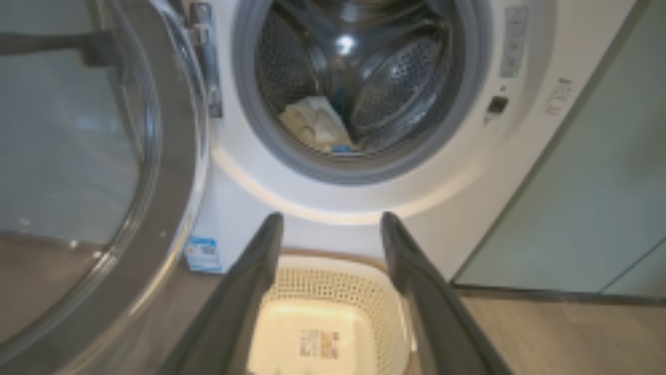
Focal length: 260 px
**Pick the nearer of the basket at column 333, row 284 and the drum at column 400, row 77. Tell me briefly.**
The basket is closer to the camera.

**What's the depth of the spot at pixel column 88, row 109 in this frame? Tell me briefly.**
Its depth is about 20.7 centimetres.

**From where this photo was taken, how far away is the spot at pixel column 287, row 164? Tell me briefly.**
It's 42.2 centimetres away.

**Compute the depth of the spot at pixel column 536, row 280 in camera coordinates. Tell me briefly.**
Somewhere near 58.4 centimetres.

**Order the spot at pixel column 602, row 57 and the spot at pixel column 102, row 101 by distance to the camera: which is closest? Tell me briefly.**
Pretty sure it's the spot at pixel column 102, row 101.

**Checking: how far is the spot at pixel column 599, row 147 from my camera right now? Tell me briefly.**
36.8 centimetres.

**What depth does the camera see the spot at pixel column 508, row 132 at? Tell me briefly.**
36.2 centimetres or so.

